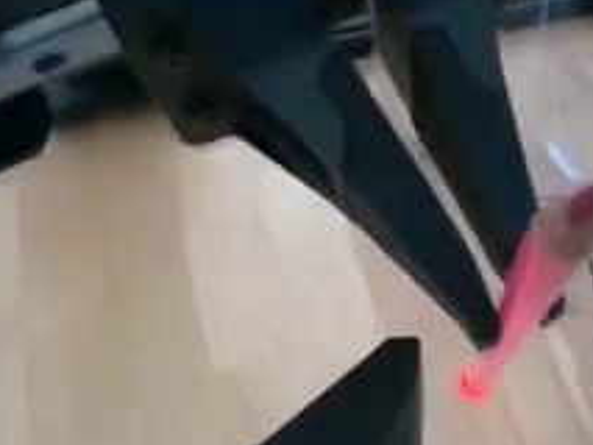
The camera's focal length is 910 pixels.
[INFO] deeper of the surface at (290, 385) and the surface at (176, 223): surface at (176, 223)
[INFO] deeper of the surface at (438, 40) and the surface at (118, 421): surface at (118, 421)
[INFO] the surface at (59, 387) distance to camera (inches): 20.0
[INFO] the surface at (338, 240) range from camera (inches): 22.0
